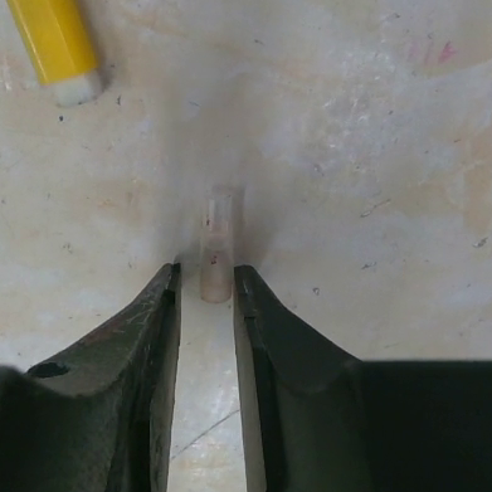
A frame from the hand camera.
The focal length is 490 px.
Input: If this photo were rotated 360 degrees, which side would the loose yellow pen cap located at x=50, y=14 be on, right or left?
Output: left
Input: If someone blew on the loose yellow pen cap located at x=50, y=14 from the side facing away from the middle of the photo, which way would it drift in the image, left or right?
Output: right
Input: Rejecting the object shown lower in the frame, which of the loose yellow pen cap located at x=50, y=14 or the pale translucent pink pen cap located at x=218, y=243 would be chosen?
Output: the loose yellow pen cap
